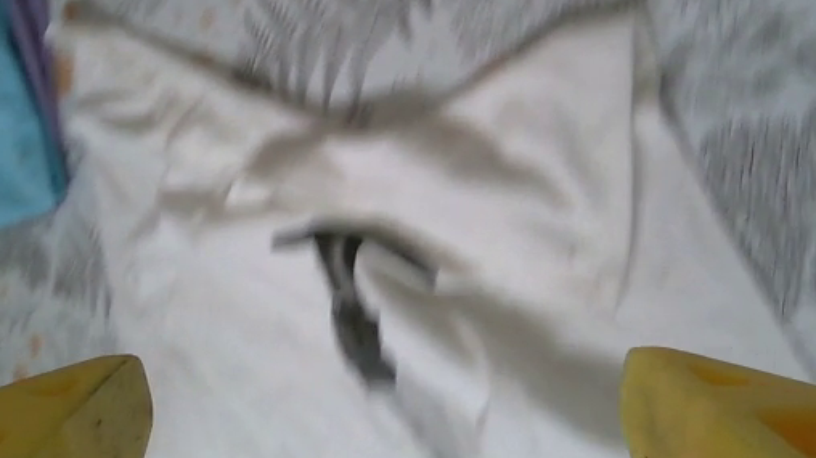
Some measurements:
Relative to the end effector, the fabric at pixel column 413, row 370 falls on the right.
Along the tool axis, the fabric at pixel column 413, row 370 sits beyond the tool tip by 187 millimetres.
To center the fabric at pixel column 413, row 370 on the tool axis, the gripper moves 20 millimetres right and 186 millimetres down.
